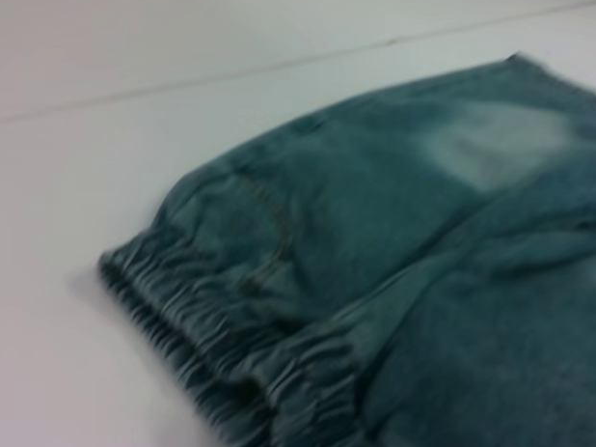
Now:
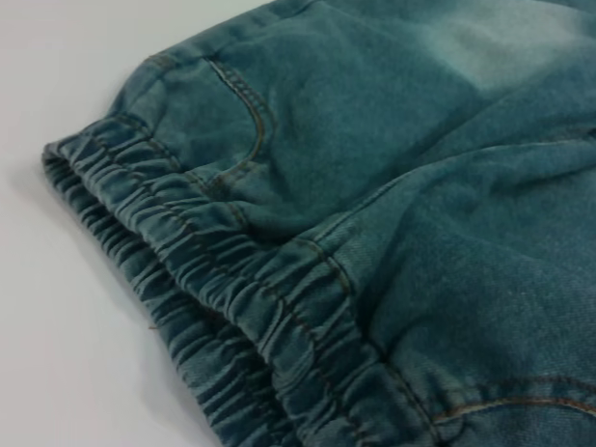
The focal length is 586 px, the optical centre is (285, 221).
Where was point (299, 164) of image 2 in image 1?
[319, 263]
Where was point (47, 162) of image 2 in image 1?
[103, 268]
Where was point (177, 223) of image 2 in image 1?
[216, 320]
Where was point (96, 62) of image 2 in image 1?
[141, 179]
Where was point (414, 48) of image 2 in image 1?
[417, 157]
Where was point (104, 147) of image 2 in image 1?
[151, 253]
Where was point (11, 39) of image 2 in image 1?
[68, 162]
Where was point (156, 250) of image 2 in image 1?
[199, 344]
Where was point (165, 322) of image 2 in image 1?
[206, 405]
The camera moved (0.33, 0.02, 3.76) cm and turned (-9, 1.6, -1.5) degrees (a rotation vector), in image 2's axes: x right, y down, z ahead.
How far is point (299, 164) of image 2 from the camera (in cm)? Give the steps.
Match in image 1: (319, 263)
Lens distortion: small
With the camera's turn undone = (319, 263) rotated by (9, -1.6, 1.5) degrees = (303, 171)
Disparity in y = 171 − 164 = 7 px, too small to triangulate
Depth ≈ 29.1 cm
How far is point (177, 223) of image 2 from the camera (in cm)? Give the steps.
Match in image 1: (216, 320)
Lens distortion: small
With the camera's turn undone = (216, 320) rotated by (9, -1.6, 1.5) degrees = (199, 225)
Disparity in x = 199 − 177 = 22 px
Pixels from centre = 199 − 285 = -86 px
Depth = (focal length × move right − pixels from centre × move ahead) ÷ disparity = (586 × 0.33 − (-86) × 3.76) ÷ 22 = (193.38 − (-323.36)) ÷ 22 = 516.74 ÷ 22 = 23.5 cm
